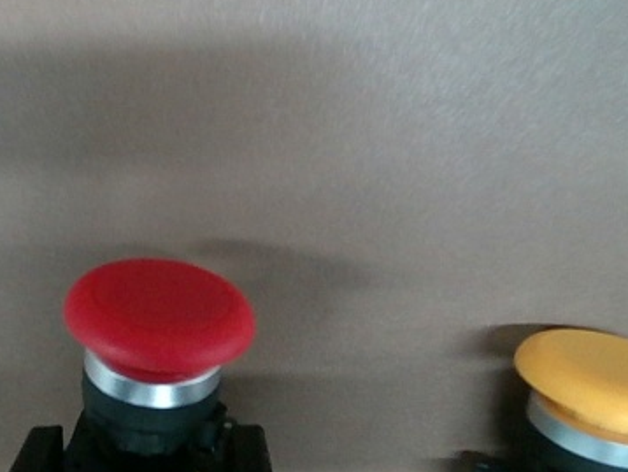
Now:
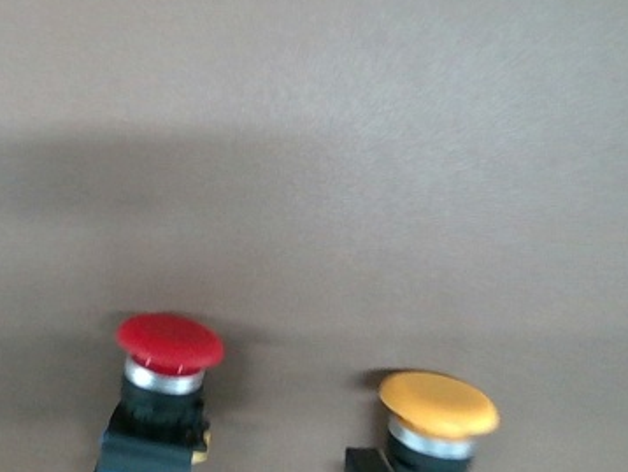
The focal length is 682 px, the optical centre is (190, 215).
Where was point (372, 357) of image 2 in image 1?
[501, 308]
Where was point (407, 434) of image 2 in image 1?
[565, 430]
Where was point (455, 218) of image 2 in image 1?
out of view
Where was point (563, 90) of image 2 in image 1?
out of view
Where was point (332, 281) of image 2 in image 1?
[441, 197]
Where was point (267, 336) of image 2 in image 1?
[339, 280]
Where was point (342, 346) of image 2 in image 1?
[454, 294]
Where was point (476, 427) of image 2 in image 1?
out of view
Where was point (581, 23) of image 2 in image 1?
out of view
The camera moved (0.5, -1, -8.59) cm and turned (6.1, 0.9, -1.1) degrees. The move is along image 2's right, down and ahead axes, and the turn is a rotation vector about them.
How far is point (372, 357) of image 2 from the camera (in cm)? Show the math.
In image 1: (501, 308)
Lens distortion: small
With the camera's turn undone = (501, 308) rotated by (-6.1, -0.9, 1.1) degrees = (492, 388)
Disparity in x = 492 − 372 = 120 px
Pixels from centre = 492 − 190 = 302 px
Depth = (focal length × move right − pixels from centre × move ahead) ÷ disparity = (682 × 0.5 − 302 × (-8.59)) ÷ 120 = (341 − (-2594.18)) ÷ 120 = 2935.18 ÷ 120 = 24.5 cm
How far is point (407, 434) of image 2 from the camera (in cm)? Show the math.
In image 1: (565, 430)
Lens distortion: small
With the camera's turn undone = (565, 430) rotated by (-6.1, -0.9, 1.1) degrees = (561, 518)
Disparity in x = 561 − 407 = 154 px
Pixels from centre = 561 − 190 = 371 px
Depth = (focal length × move right − pixels from centre × move ahead) ÷ disparity = (682 × 0.5 − 371 × (-8.59)) ÷ 154 = (341 − (-3186.89)) ÷ 154 = 3527.89 ÷ 154 = 22.9 cm
